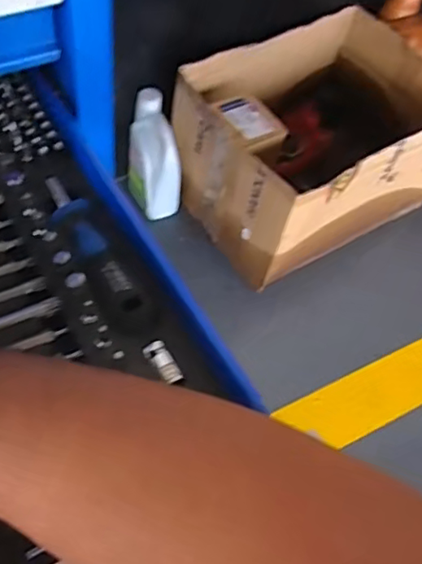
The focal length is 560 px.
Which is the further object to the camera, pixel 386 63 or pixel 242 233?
pixel 386 63

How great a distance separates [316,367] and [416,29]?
0.712 m

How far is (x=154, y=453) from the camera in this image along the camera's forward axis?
18.3 centimetres

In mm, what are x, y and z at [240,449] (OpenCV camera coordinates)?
(10, 58, 190)

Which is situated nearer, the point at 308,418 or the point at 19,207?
the point at 19,207

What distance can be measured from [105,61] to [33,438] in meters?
0.314

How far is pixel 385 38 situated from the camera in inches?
47.94

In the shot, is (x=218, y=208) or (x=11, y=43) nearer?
(x=11, y=43)

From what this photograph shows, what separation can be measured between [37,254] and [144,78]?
0.816 meters

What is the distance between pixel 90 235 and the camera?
370mm

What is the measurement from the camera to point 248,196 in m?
1.035

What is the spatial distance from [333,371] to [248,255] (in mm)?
266

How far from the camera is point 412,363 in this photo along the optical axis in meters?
1.033

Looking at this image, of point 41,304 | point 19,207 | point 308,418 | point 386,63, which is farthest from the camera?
point 386,63

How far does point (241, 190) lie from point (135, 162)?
24.5 centimetres

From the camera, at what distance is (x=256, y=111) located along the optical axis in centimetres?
107.6

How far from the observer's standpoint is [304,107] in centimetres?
133.8

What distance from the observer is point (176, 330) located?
334 millimetres

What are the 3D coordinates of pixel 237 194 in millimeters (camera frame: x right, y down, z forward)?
(45, -151, 1053)

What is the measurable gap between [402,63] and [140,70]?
0.518 m

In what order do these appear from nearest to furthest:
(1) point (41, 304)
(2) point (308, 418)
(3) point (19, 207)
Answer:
(1) point (41, 304) → (3) point (19, 207) → (2) point (308, 418)

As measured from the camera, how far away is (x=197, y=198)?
1.151m

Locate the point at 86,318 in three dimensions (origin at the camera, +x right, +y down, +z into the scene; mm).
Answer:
(-77, 23, 341)
